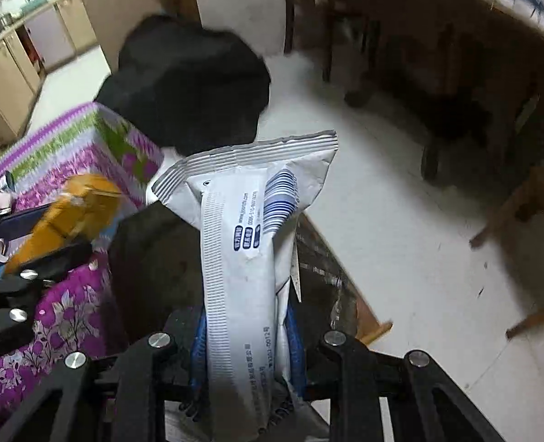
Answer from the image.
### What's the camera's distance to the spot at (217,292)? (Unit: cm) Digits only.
9.5

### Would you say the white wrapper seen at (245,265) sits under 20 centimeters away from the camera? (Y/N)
Y

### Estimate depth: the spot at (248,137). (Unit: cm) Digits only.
107.1

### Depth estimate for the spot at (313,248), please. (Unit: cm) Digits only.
28.4

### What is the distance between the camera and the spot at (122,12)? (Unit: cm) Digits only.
108.7

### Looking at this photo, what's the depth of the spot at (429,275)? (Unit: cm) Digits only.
75.6

